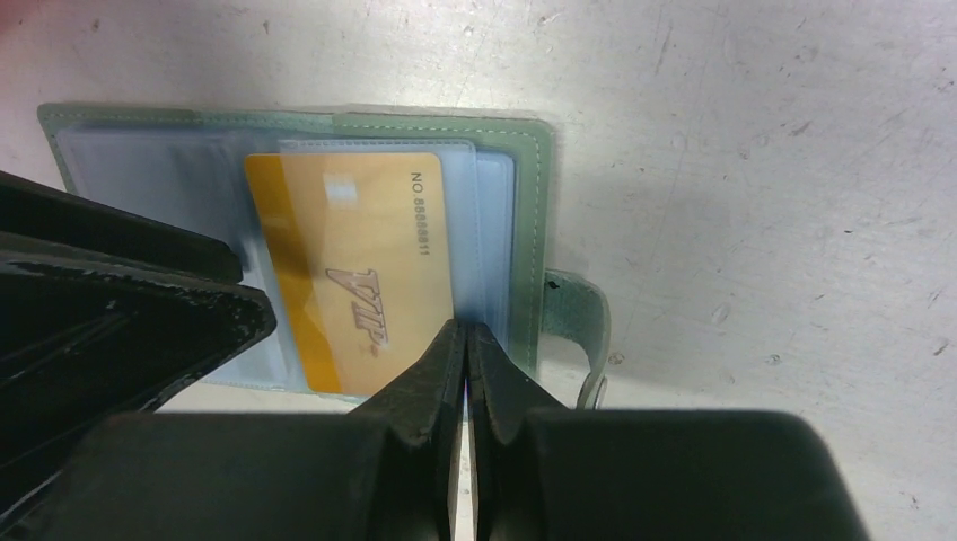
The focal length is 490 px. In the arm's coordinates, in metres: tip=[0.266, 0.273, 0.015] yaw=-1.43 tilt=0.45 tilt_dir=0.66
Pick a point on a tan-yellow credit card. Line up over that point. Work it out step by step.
Tan-yellow credit card: at (350, 207)
Spot straight below the gripper: (469, 318)
Gap right in the image ≈ -0.031 m
Gap up in the image ≈ 0.039 m
Image right, in the arm's axes = (cos(yaw), sin(yaw)) = (cos(-1.43), sin(-1.43)) = (0.140, -0.990)
Image up, in the arm's axes = (-sin(yaw), cos(yaw)) = (0.990, 0.140)
Move = gap right · image right + gap up · image up = -0.031 · (0.140, -0.990) + 0.039 · (0.990, 0.140) = (0.034, 0.036) m
New position = tip + move = (0.266, 0.273) + (0.034, 0.036) = (0.300, 0.309) m
Length of the move = √(0.034² + 0.036²) = 0.050 m
Lined up before the move (within 0.02 m)? 0.050 ≥ 0.02, so no
